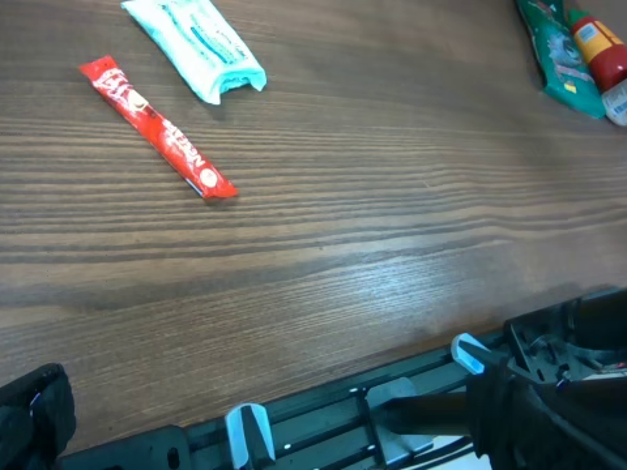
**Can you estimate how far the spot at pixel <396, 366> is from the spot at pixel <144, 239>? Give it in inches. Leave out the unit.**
8.5

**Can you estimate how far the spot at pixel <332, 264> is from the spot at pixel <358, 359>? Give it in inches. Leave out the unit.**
3.2

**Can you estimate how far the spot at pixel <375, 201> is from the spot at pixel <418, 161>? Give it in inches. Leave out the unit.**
3.5

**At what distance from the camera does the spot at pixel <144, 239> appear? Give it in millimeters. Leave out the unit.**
298

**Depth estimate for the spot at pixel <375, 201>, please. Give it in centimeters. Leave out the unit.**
41.9

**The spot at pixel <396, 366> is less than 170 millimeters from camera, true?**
No.

